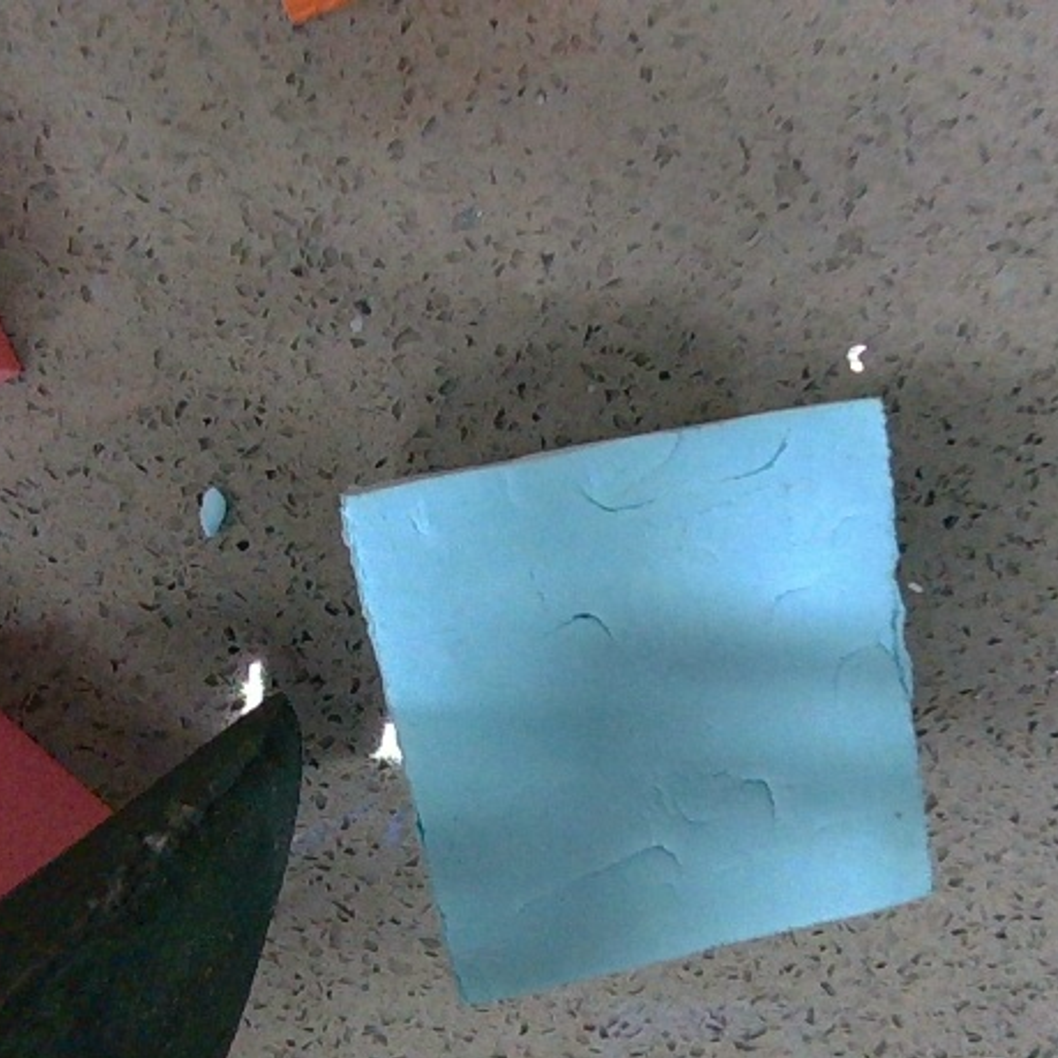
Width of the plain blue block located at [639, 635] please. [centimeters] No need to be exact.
Around 6 cm, I'd say.

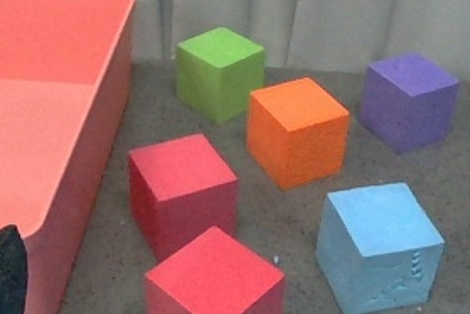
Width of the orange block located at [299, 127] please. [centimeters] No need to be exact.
Around 8 cm, I'd say.

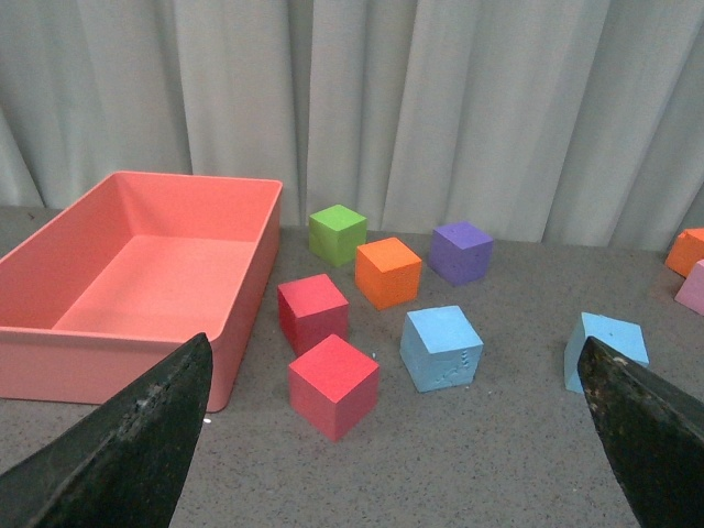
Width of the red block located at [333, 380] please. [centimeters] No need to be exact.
Around 8 cm, I'd say.

